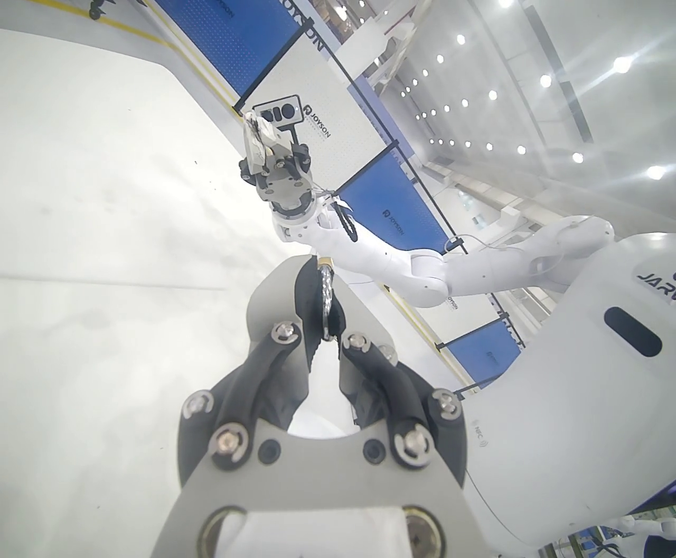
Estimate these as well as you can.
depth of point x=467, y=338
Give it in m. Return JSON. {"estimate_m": 3.83}
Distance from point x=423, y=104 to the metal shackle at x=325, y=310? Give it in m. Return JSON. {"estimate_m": 7.18}
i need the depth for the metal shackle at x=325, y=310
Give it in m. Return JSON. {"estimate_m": 0.11}
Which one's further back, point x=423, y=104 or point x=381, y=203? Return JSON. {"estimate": "point x=423, y=104"}
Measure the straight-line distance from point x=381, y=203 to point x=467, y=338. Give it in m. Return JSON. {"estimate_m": 2.47}
